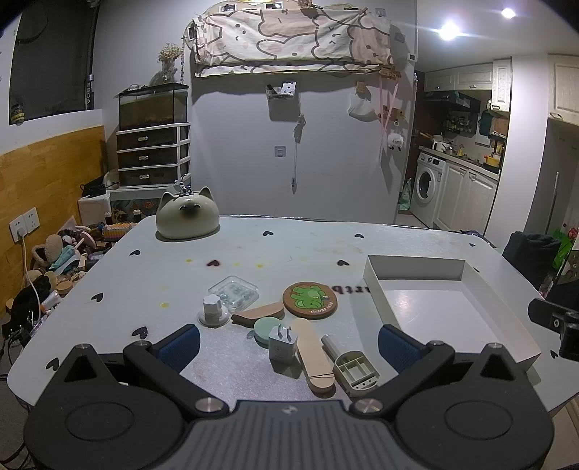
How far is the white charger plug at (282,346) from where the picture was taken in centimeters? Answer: Approximately 34.4 cm.
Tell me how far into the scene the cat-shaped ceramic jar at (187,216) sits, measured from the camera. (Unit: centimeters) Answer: Approximately 64.0 cm.
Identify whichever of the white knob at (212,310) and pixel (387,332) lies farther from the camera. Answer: The white knob at (212,310).
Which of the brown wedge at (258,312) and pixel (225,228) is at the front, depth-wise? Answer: The brown wedge at (258,312).
